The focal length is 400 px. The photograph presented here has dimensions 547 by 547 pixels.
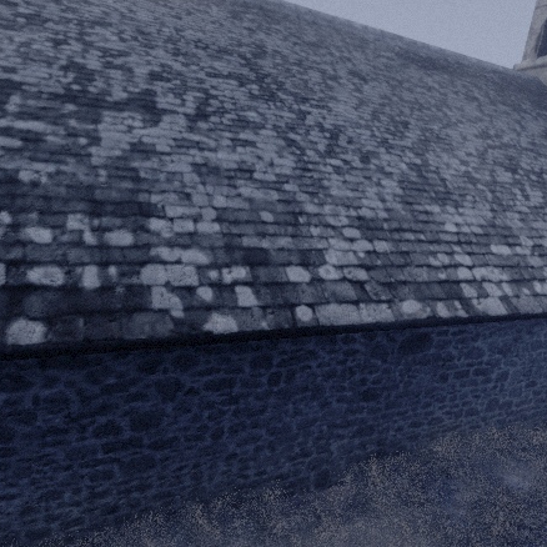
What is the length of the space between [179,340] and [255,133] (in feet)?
13.6

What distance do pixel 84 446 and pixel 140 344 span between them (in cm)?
142

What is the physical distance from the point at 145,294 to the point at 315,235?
9.22 feet

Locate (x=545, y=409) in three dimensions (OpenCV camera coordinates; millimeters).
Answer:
(5577, 2796, 8943)

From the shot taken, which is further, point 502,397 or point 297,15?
point 297,15

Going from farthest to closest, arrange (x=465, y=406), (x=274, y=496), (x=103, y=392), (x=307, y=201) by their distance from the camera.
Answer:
1. (x=465, y=406)
2. (x=307, y=201)
3. (x=274, y=496)
4. (x=103, y=392)

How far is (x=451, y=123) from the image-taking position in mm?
10326

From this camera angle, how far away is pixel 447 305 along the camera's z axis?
6.54 m

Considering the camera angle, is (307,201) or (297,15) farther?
(297,15)

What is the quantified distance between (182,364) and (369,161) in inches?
211

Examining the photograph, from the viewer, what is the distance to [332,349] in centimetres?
574

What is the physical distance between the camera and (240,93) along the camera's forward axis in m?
7.46

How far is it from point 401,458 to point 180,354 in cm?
453

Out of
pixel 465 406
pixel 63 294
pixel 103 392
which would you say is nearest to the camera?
pixel 63 294

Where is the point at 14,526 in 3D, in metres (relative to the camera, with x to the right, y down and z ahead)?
(-2.91, 2.82, 4.25)

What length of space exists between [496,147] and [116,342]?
10.5 m

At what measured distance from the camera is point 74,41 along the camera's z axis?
643 cm

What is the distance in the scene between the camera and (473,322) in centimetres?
677

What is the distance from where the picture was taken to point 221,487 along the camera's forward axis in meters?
5.49

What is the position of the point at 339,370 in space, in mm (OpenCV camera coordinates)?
(913, 1385, 5904)

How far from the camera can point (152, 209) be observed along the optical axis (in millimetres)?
5116

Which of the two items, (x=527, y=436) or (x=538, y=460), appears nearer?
(x=538, y=460)

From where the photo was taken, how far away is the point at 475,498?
6.41 m
